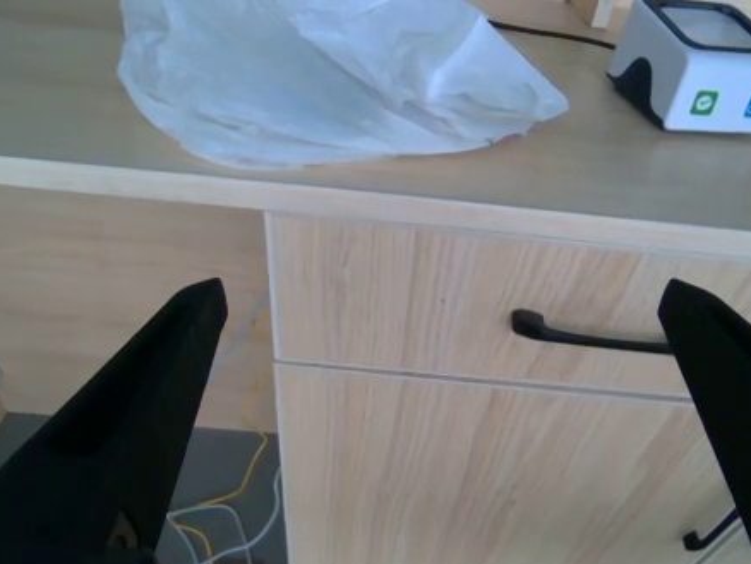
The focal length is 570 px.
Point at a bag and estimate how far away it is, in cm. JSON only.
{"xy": [282, 83], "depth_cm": 28.0}
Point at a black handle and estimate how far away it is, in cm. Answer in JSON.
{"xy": [527, 319], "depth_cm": 35.4}
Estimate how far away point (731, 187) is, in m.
0.354
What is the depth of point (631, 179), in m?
0.349
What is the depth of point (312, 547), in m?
0.607
